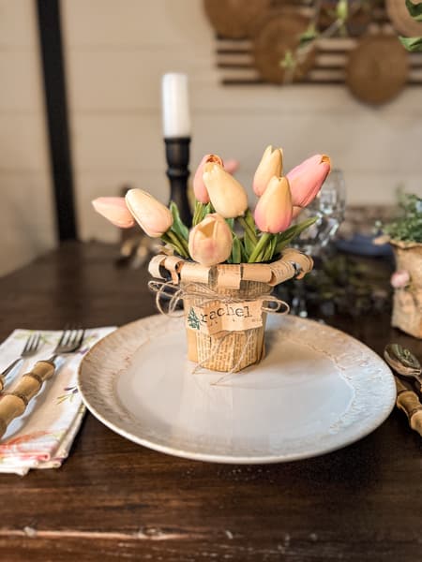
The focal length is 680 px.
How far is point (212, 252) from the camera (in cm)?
55.9
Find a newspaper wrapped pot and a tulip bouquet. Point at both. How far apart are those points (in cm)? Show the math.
Newspaper wrapped pot: at (226, 305), depth ≈ 60.8 cm
Tulip bouquet: at (228, 212), depth ≈ 57.8 cm
Offset in the image plane ≈ 8.0 cm
Depth offset = 60.8 - 57.8 = 3.0 cm
Distance = √(offset in the image plane² + depth offset²) = √(8.0² + 3.0²) = 8.5 cm
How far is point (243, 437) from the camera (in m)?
0.546
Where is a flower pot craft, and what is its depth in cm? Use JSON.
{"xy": [226, 253], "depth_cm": 56.9}
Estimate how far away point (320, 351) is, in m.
0.678
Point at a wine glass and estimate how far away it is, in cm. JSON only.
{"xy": [320, 229], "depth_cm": 83.7}
